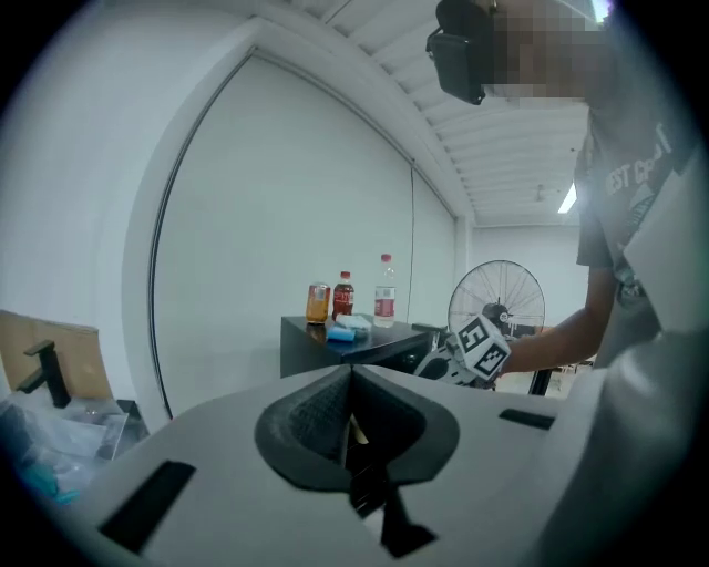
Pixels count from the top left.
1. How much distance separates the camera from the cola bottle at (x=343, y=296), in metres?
Around 0.466 m
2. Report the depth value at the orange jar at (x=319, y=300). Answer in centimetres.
Around 46.7 cm
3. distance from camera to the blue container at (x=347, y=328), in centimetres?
Around 37.5 cm
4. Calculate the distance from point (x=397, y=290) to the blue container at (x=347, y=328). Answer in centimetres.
Around 102.3 cm
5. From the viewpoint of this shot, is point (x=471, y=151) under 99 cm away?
No
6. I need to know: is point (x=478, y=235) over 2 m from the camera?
Yes
